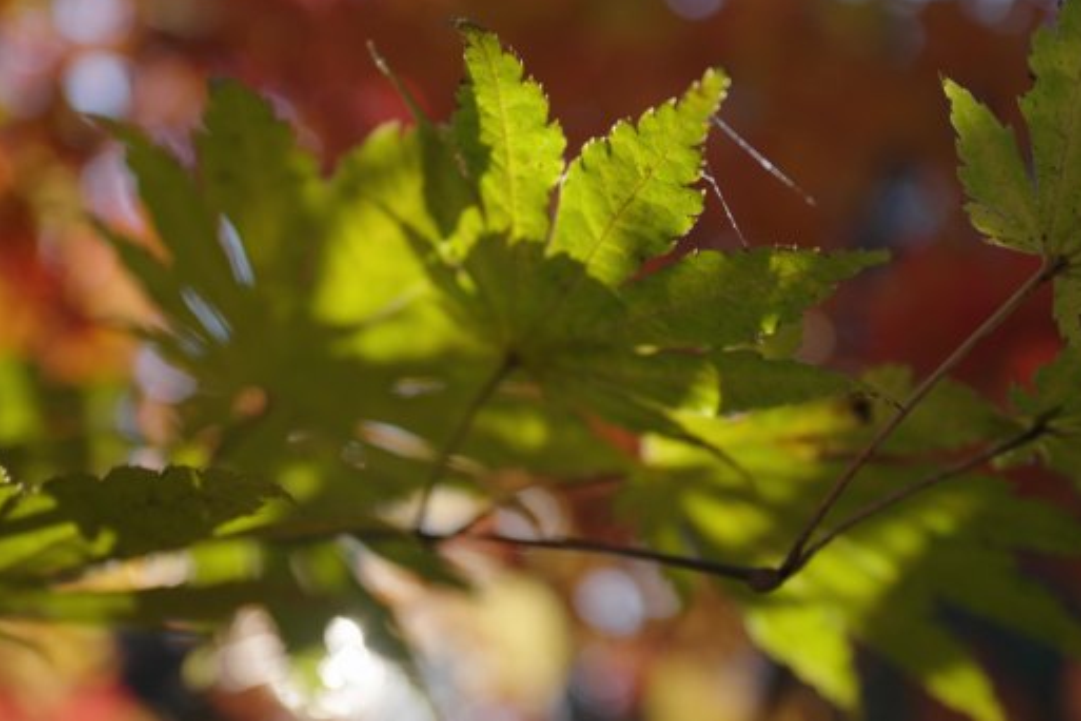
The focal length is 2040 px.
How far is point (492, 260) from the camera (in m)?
0.220
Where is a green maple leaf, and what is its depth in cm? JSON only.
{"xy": [603, 256], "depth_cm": 20.9}
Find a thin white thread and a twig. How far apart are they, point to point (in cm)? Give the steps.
Thin white thread: at (761, 159), depth ≈ 21.5 cm
Twig: at (614, 551), depth ≈ 21.5 cm
Offset across the image ≈ 4.4 cm
Depth offset = 21.5 - 21.5 = 0.0 cm
Straight-line distance = sqrt(offset across the image^2 + depth offset^2) = sqrt(4.4^2 + 0.0^2) = 4.4 cm
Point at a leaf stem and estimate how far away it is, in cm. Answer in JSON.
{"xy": [909, 410], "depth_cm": 20.0}
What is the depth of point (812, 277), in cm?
20.0
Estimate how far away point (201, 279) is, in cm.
27.0
